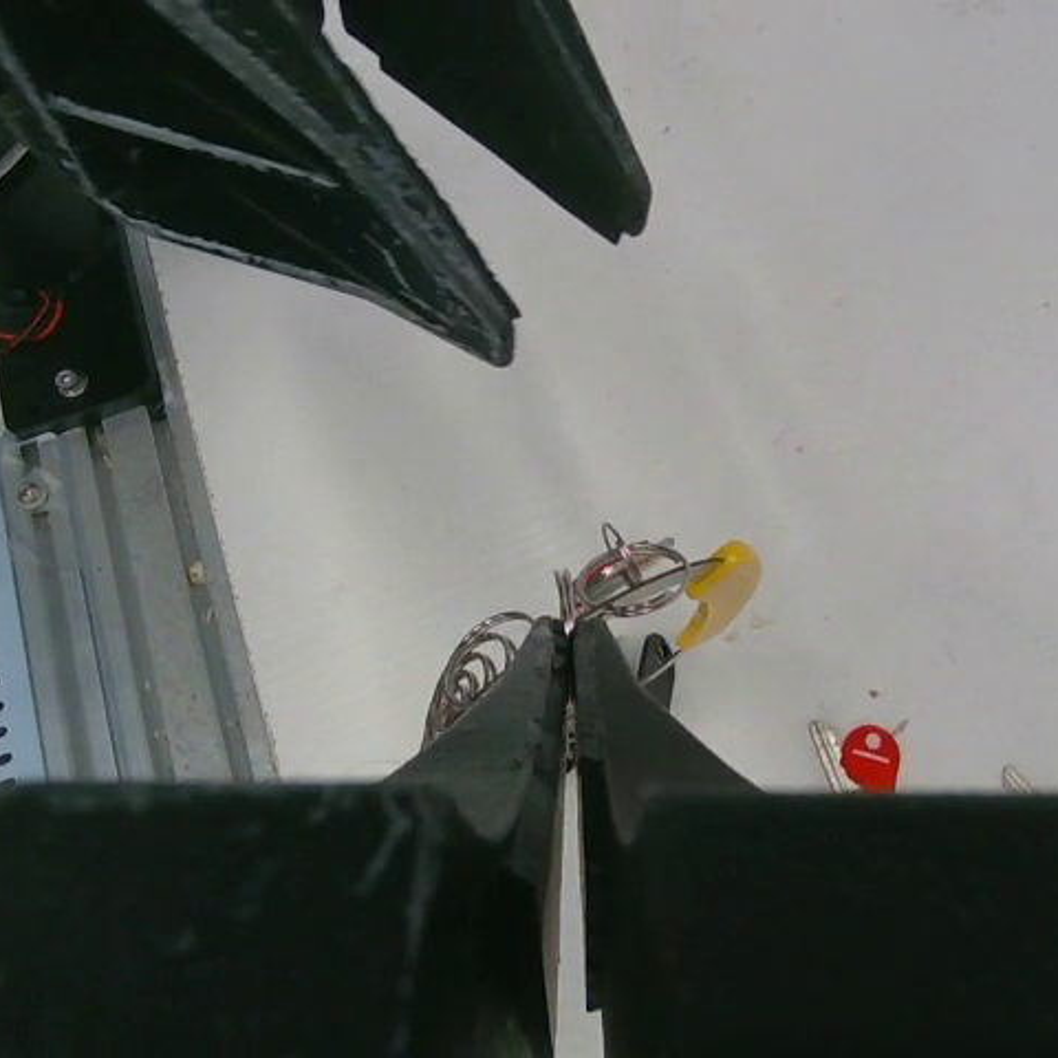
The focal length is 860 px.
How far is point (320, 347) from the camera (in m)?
0.41
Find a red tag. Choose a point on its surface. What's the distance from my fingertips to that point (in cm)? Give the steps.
Where the fingertips would meet: at (572, 636), depth ≈ 14.9 cm
Red tag: at (869, 748), depth ≈ 33.3 cm
Forward = object depth − fingertip depth = 33.3 − 14.9 = 18.4 cm
Right of the fingertips ≈ 11.4 cm
Down from the fingertips ≈ 6.6 cm
Distance = √(forward² + right² + down²) = √(18.4² + 11.4² + 6.6²) = 22.6 cm
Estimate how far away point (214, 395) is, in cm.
39.9
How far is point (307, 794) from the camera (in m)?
0.03
